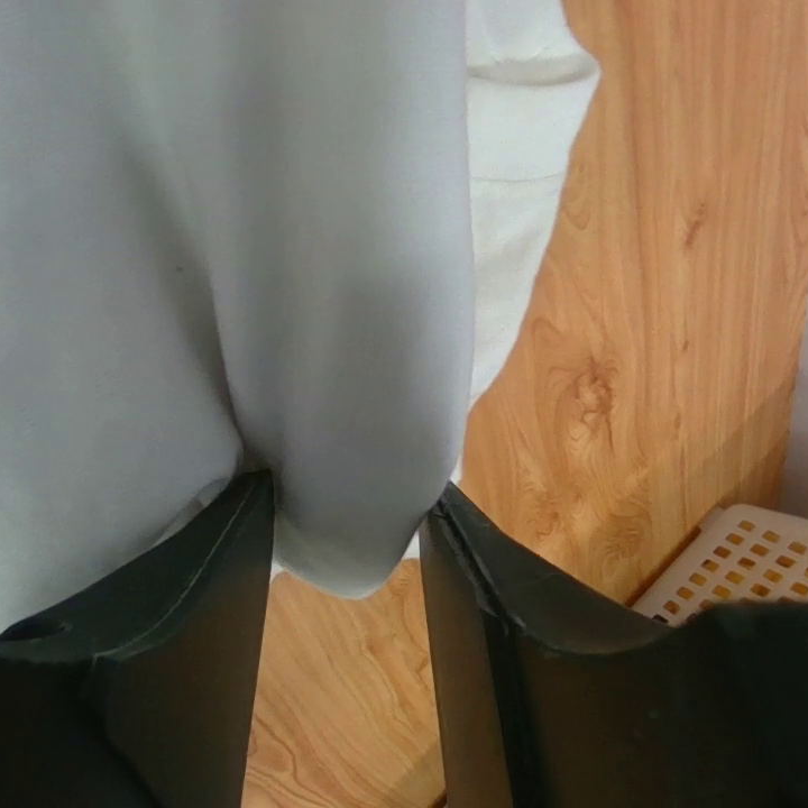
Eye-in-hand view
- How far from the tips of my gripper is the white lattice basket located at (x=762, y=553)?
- approximately 317 millimeters
